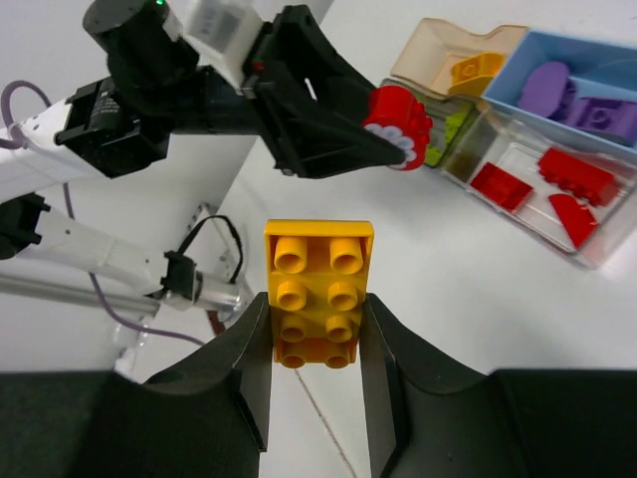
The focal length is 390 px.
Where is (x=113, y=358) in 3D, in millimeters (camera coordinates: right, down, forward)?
(-610, 331, 1117)

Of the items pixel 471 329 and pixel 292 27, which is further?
pixel 471 329

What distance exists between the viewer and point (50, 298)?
876 mm

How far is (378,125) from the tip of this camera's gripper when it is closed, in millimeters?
186

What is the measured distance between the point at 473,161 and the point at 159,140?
324mm

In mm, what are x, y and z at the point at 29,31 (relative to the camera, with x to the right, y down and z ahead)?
(-505, -362, 662)

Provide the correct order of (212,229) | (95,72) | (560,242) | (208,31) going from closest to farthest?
(208,31) → (560,242) → (95,72) → (212,229)

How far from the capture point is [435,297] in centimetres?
44.5

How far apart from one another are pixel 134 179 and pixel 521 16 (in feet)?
2.674

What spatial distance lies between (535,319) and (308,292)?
1.038 ft

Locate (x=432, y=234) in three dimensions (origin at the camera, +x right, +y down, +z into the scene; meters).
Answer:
(0.128, -0.011, 0.472)

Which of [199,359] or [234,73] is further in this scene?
[234,73]

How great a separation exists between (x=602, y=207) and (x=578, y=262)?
0.171ft

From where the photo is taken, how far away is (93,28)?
0.255 metres

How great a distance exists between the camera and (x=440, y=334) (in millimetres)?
428

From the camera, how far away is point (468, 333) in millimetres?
405

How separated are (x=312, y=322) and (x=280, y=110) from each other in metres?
0.181

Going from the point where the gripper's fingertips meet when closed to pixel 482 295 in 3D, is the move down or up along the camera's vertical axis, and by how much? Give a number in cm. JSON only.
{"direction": "down", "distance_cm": 3.2}

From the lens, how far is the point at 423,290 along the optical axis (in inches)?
18.05

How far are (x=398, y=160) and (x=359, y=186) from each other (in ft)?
0.934

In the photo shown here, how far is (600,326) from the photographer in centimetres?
32.4

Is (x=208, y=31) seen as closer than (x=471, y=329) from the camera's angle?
Yes

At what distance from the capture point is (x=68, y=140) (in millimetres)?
325

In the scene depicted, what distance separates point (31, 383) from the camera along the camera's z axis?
0.033 meters

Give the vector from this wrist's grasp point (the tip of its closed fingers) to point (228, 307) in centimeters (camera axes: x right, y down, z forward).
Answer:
(-17.8, 9.6, 58.0)

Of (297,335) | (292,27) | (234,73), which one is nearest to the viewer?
(297,335)

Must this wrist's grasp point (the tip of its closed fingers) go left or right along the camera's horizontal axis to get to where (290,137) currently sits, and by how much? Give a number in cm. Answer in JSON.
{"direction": "left", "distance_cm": 2.3}
